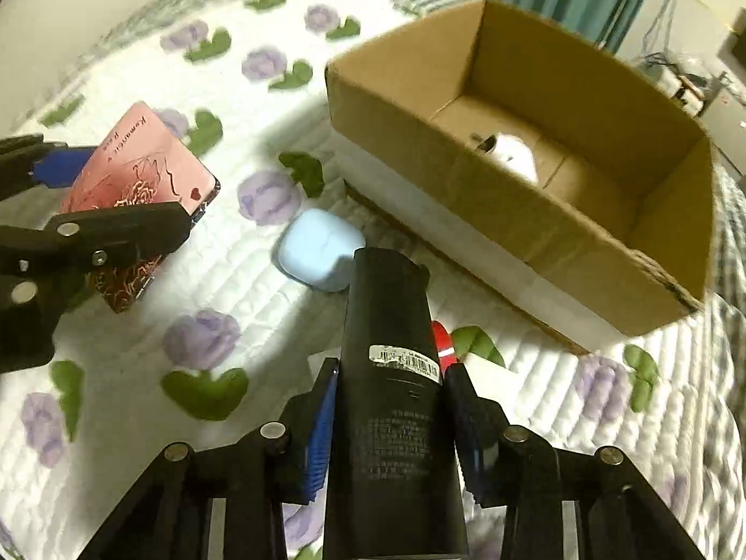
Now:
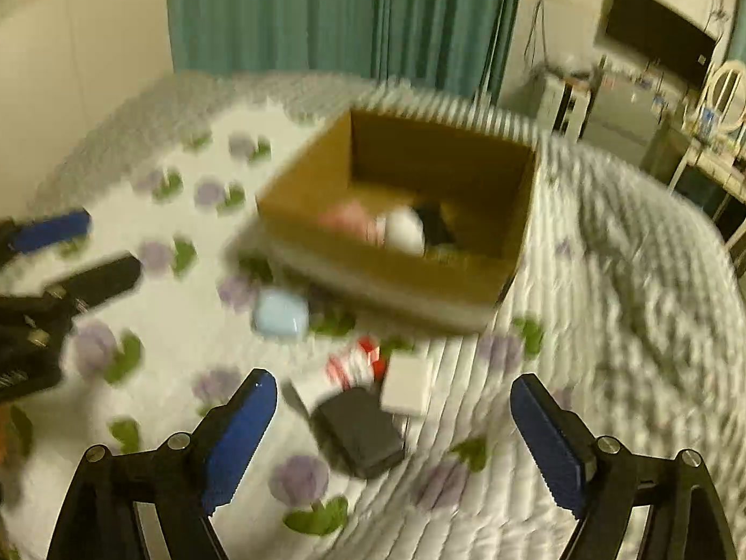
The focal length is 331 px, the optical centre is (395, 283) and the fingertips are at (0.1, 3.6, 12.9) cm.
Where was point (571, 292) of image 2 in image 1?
[693, 336]
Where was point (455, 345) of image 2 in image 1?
[549, 361]
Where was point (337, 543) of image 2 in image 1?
out of view
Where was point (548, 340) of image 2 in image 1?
[658, 396]
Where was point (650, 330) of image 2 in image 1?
out of view
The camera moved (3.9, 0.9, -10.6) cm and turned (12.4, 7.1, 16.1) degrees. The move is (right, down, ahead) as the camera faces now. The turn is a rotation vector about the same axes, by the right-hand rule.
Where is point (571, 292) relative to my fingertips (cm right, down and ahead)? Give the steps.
Same point in image 1: (693, 336)
Lens distortion: too large to triangulate
Depth by eye ≈ 30.8 cm
Right of the camera ≈ 18.2 cm
Down from the camera ≈ 1.0 cm
From the fingertips = (right, down, depth) - fingertips = (18.2, 1.0, 30.8) - (0.1, 3.6, 12.9) = (18.1, -2.6, 17.9) cm
If I closed now, would that point be between the fingertips? no
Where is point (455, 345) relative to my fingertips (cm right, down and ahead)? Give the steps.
Same point in image 1: (549, 361)
Lens distortion: too large to triangulate
Depth by eye ≈ 30.8 cm
Right of the camera ≈ 5.7 cm
Down from the camera ≈ 6.0 cm
From the fingertips = (right, down, depth) - fingertips = (5.7, 6.0, 30.8) - (0.1, 3.6, 12.9) = (5.6, 2.4, 17.9) cm
If I closed now, would that point be between the fingertips? no
